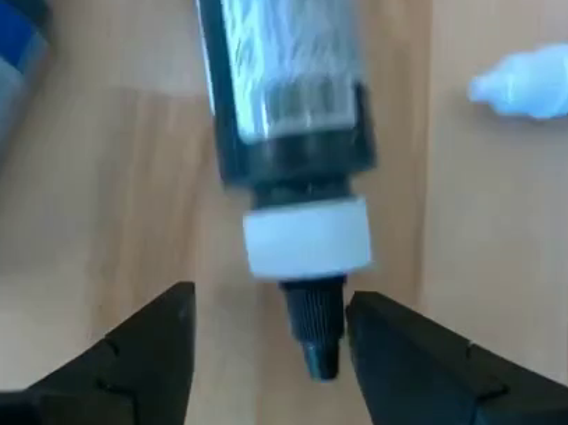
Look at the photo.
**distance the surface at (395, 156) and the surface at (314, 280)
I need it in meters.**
Approximately 0.052 meters.

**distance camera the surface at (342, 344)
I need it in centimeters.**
The surface at (342, 344) sits about 12.1 centimeters away.

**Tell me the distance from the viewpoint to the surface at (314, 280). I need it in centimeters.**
9.6 centimeters from the camera.

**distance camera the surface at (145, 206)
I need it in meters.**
It's about 0.113 meters away.

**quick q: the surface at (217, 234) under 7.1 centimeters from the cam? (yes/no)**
no

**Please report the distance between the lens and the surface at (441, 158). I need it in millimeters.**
That's 133 millimeters.

